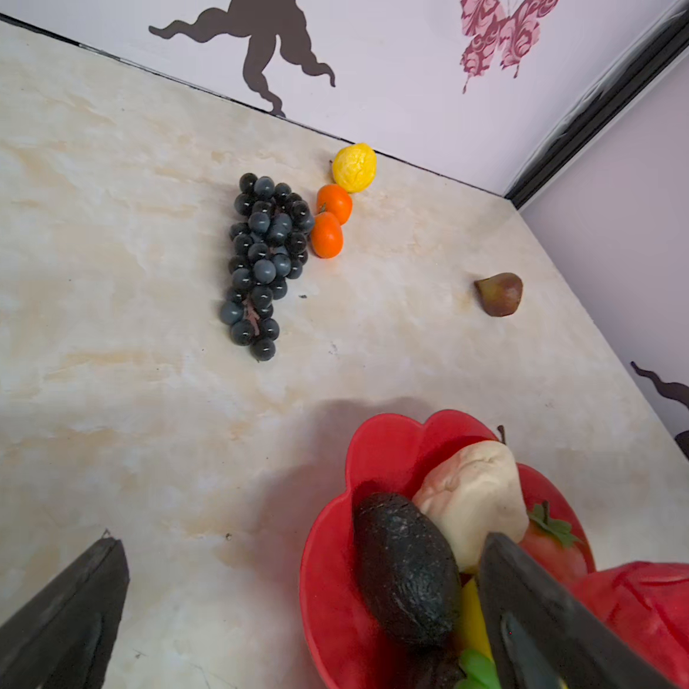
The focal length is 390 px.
I need to know which of the avocado @ (407,576) and the bowl is farther from the camera.
[1] the avocado
[2] the bowl
2
How far does the avocado @ (407,576) sit from the brown pear @ (501,289)?
[1] 0.079 metres
[2] 0.823 metres
[3] 0.377 metres
[4] 0.173 metres
3
Quick check: width of the avocado @ (407,576)?
[1] 0.032 metres
[2] 0.105 metres
[3] 0.058 metres
3
